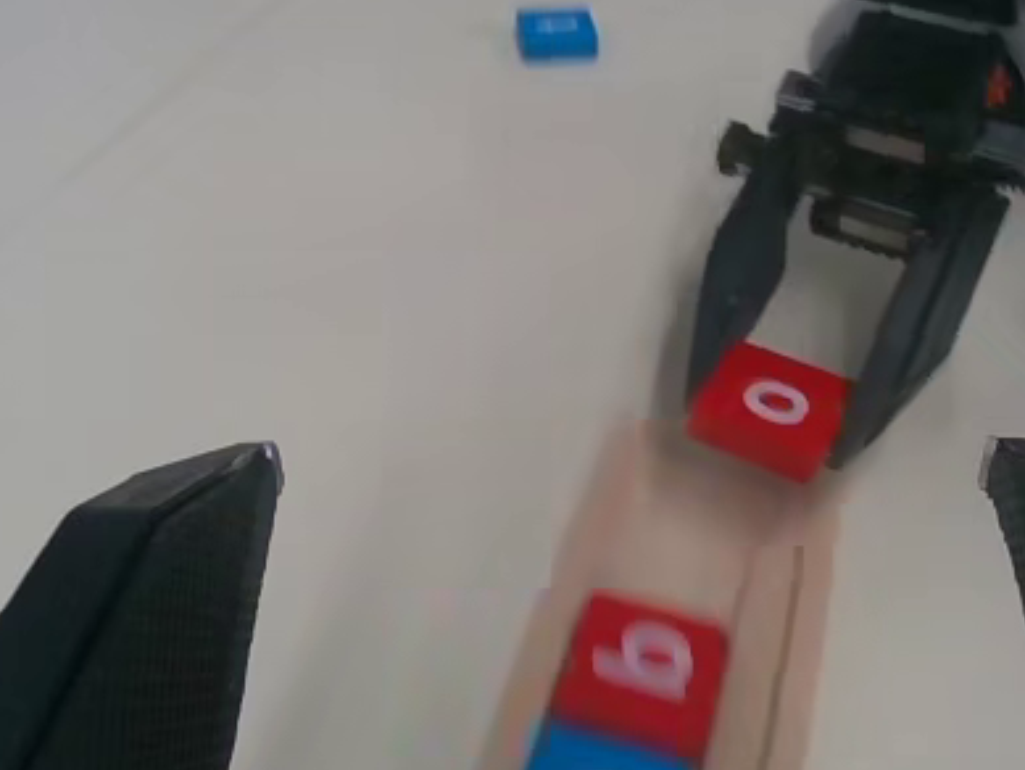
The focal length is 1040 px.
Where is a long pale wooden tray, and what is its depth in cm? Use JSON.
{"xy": [683, 528], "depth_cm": 25.3}
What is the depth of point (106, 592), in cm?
6.9
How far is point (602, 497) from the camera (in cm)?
26.0
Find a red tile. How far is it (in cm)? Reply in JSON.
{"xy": [646, 665], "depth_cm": 22.0}
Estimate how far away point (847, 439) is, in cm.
23.9
